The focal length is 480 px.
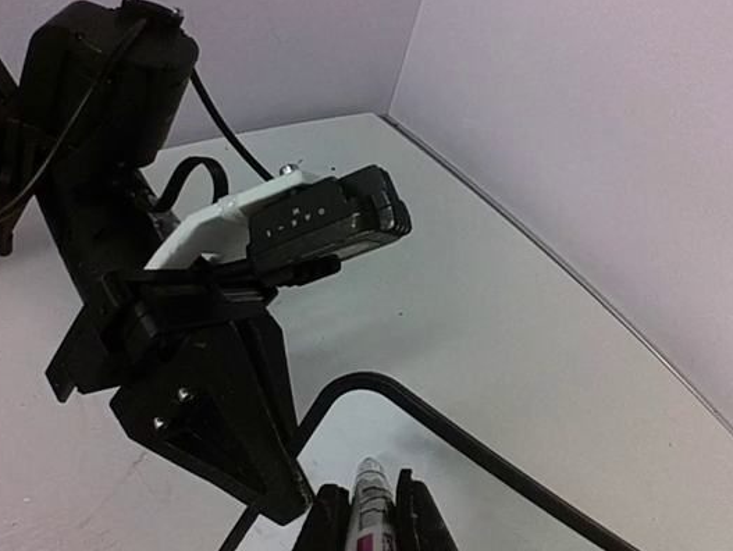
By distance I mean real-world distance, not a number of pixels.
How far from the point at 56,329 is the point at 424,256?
0.383 metres

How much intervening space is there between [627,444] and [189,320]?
425mm

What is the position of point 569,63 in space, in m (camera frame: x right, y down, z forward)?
(0.253, -0.263, 0.520)

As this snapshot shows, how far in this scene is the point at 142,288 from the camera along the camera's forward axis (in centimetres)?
15.5

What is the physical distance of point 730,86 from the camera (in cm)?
37.5

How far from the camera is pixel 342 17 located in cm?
61.3

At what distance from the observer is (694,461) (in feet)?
1.306

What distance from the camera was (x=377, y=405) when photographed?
0.510 ft

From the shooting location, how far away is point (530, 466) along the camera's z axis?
0.367 m

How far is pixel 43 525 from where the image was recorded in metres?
0.242

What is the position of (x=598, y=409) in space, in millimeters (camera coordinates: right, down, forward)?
(230, 134, 425)

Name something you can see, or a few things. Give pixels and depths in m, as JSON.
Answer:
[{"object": "marker", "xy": [367, 529], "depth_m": 0.077}]

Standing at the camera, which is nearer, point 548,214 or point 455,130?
point 548,214

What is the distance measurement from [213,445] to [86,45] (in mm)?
166

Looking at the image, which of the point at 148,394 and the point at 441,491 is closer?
the point at 441,491

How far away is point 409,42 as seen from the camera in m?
0.714

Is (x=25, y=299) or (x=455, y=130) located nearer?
(x=25, y=299)

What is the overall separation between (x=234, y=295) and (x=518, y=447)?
0.978 ft
